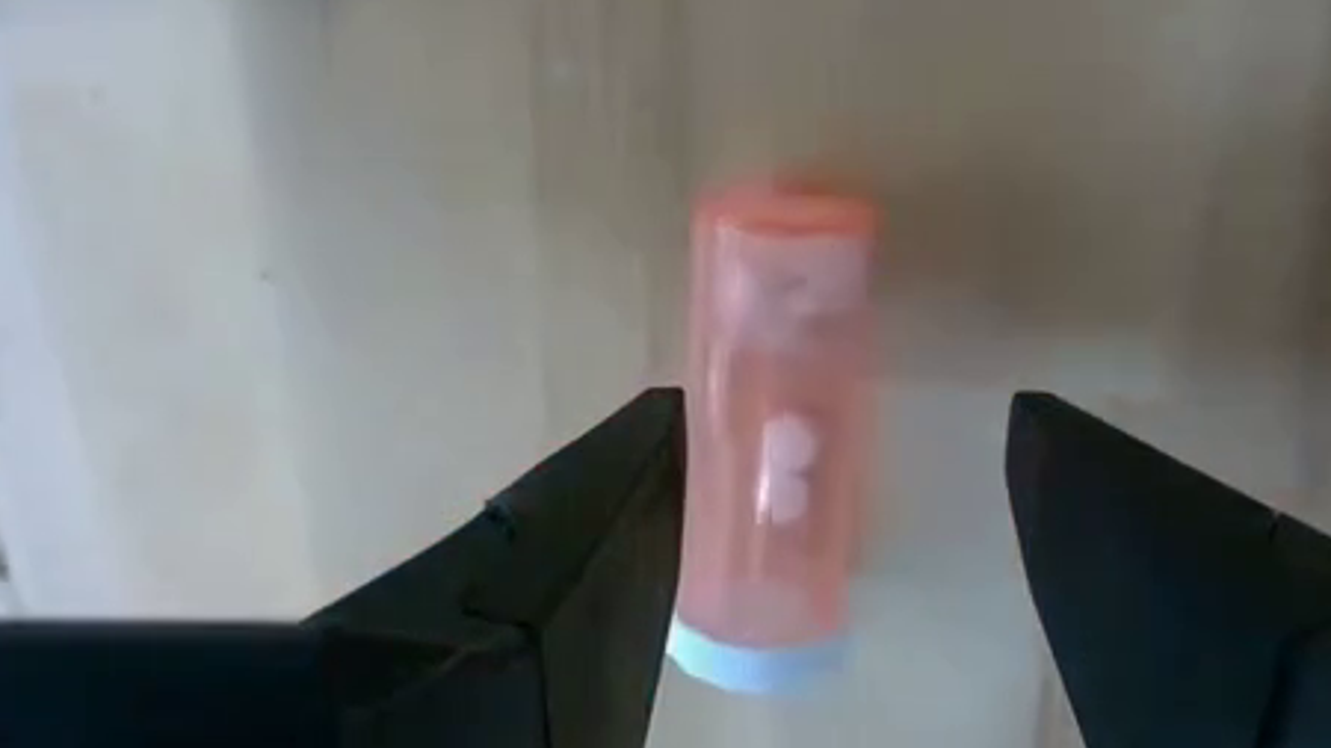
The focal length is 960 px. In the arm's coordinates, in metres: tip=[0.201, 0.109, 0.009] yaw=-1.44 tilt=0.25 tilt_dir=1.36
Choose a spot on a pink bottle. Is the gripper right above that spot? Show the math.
Pink bottle: pixel (779, 433)
Where the gripper would land: (894, 362)
Error right in the image: about -0.014 m
Error up in the image: about -0.007 m
Image right, in the arm's axes = (cos(yaw), sin(yaw)) = (cos(-1.44), sin(-1.44)) = (0.130, -0.991)
Image up, in the arm's axes = (-sin(yaw), cos(yaw)) = (0.991, 0.130)
Move = error right * image right + error up * image up = -0.014 * (0.130, -0.991) + (-0.007) * (0.991, 0.130) = (-0.009, 0.013) m
Target = tip + move = (0.201, 0.109) + (-0.009, 0.013) = (0.192, 0.122) m
Length of the move = sqrt((-0.009)^2 + 0.013^2) = 0.016 m
Lined up (within 0.02 m)? 0.016 < 0.02, so yes
